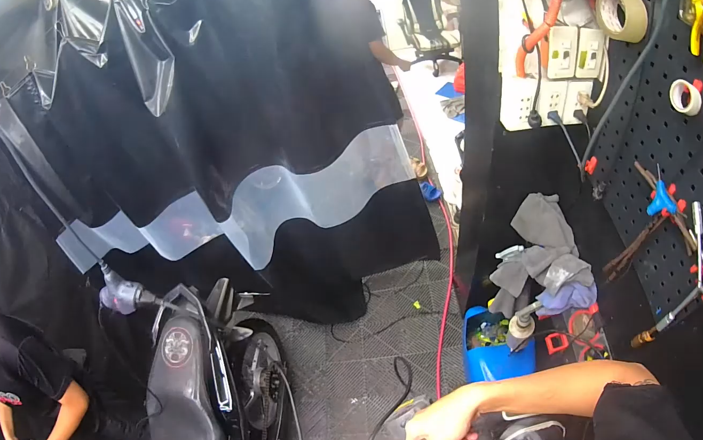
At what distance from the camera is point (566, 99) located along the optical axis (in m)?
0.587

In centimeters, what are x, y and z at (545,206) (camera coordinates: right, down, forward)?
(56.2, -3.3, 83.3)

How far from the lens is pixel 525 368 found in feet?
3.501

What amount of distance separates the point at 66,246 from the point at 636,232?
2.109m

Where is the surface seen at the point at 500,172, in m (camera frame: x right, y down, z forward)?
(0.396, -0.123, 0.805)

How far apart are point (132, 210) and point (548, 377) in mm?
1356

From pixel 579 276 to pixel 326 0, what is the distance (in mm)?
936

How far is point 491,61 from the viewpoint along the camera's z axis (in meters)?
0.602

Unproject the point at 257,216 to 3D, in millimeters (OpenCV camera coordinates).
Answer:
(-365, -13, 1237)

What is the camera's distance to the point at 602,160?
577mm

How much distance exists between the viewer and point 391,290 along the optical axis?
180.2 cm

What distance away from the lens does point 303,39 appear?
0.719 meters

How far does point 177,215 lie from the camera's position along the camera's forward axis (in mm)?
1979

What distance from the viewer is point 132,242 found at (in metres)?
1.385

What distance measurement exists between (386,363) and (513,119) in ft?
4.267

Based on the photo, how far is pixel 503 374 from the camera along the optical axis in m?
1.064
